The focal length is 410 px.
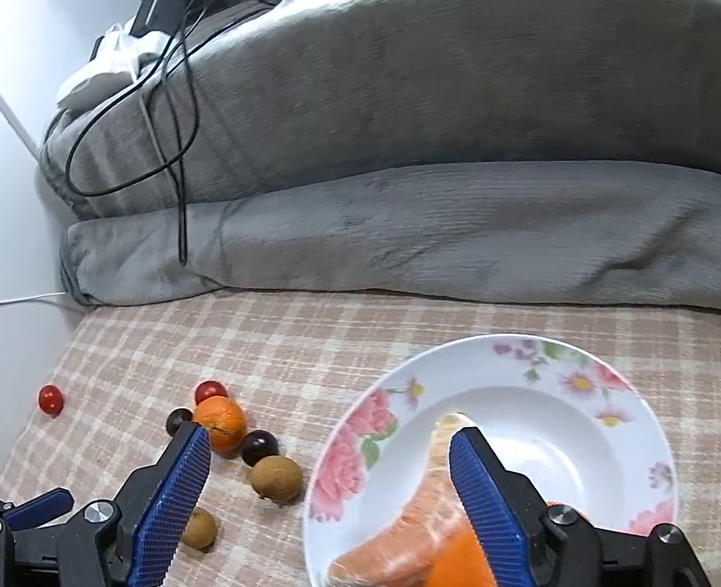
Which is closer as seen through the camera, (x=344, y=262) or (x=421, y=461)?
(x=421, y=461)

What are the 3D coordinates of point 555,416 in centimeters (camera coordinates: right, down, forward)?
(10.4, 6.3, 19.1)

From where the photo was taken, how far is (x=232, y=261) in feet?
1.106

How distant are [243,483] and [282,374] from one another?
84 mm

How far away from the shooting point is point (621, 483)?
15.1cm

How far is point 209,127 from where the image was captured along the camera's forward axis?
0.301 meters

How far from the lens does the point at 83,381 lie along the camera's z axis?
0.359 m

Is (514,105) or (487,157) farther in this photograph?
(487,157)

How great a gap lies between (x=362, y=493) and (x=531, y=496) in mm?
132

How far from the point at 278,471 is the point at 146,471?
0.142m

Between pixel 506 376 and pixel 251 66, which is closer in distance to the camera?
pixel 506 376

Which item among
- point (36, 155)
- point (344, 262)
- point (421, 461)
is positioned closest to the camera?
point (421, 461)

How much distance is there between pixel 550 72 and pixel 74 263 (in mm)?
518

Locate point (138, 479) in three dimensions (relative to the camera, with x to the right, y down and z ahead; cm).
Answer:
(-5.1, 4.3, 7.8)

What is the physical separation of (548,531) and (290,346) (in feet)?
0.833

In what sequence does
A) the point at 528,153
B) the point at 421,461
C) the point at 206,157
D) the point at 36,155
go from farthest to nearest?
1. the point at 36,155
2. the point at 206,157
3. the point at 528,153
4. the point at 421,461

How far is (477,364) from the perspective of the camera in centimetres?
21.4

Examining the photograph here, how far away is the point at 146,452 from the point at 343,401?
6.56 inches

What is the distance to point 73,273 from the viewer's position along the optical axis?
0.414 meters

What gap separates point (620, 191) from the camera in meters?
0.211

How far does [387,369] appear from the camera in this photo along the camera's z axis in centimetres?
26.3

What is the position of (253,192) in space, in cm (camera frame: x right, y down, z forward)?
(-9.4, -9.2, 34.9)

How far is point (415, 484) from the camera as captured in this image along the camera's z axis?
0.200 metres
